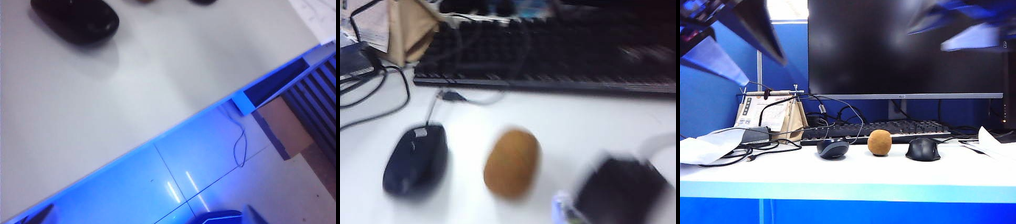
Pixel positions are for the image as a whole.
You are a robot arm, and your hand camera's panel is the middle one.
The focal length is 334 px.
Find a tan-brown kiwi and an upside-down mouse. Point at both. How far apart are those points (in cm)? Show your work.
Tan-brown kiwi: pixel (512, 161), depth ≈ 30.9 cm
Upside-down mouse: pixel (415, 158), depth ≈ 35.3 cm
Offset in the image plane ≈ 9.6 cm
Depth offset = 35.3 - 30.9 = 4.4 cm
Distance = √(offset in the image plane² + depth offset²) = √(9.6² + 4.4²) = 10.6 cm
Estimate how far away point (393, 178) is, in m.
0.334
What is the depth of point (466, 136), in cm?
41.6
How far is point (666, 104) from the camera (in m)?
0.389
